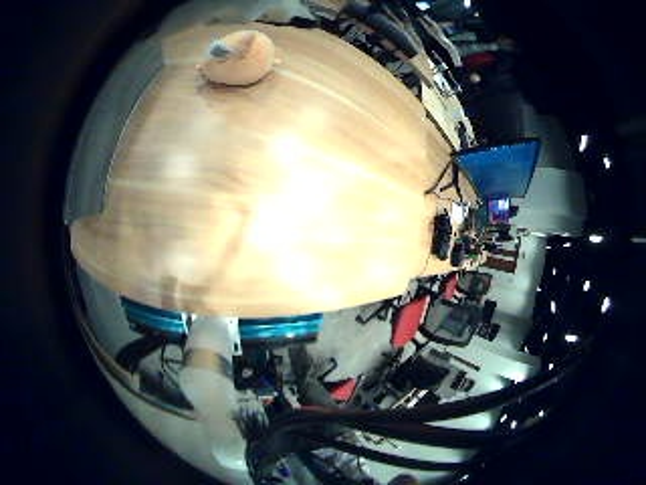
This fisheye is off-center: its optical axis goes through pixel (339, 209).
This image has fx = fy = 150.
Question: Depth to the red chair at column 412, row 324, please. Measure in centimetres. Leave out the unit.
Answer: 105.6

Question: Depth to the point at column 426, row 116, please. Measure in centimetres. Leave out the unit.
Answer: 61.1

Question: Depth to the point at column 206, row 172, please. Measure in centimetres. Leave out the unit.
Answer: 17.9

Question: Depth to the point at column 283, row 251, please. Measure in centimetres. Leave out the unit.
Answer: 25.3

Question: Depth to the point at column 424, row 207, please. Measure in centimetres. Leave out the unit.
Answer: 56.2

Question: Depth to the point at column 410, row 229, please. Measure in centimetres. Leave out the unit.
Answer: 44.0

